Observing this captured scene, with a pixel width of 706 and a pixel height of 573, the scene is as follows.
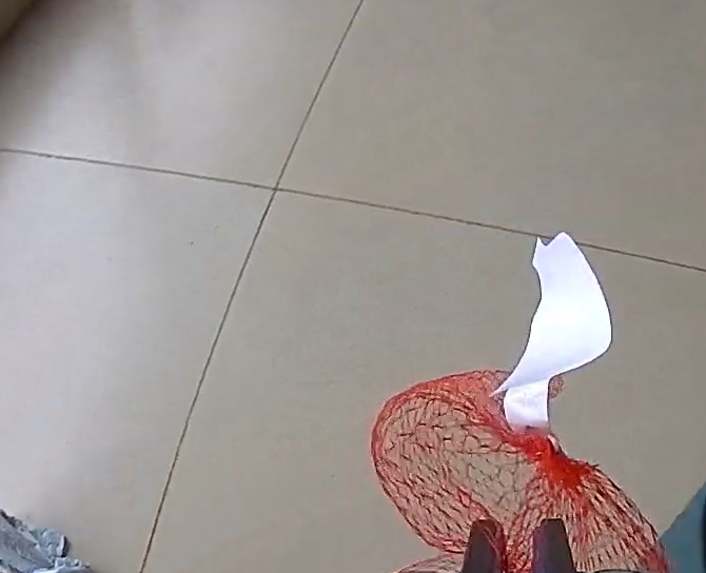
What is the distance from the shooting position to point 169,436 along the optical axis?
2.001 feet

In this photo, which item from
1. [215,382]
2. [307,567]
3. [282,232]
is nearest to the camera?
[307,567]

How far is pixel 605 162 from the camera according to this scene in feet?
2.56

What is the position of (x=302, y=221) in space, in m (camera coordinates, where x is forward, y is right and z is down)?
(0.735, -0.048, -0.060)

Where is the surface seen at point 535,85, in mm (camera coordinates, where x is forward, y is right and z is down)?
(852, 199, -229)

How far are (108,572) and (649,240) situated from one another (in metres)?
0.57

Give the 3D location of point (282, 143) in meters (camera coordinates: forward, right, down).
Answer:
(0.797, -0.075, -0.145)

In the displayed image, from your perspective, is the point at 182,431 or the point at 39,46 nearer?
the point at 182,431

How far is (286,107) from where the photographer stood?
0.83m

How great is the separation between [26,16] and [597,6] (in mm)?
761

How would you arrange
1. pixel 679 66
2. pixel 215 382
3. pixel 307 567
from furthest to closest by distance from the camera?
pixel 679 66 > pixel 215 382 > pixel 307 567

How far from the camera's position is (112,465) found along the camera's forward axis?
596 mm

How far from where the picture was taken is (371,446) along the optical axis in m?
0.60

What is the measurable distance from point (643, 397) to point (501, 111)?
361 millimetres

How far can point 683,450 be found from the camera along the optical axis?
59.0 centimetres

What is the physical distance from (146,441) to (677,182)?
576mm

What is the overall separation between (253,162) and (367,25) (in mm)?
258

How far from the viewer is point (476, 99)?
83.7 centimetres

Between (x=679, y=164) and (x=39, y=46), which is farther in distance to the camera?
(x=39, y=46)

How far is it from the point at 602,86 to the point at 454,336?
390mm

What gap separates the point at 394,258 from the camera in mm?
709

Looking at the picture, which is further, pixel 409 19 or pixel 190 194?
pixel 409 19

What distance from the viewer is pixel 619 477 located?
0.58 m
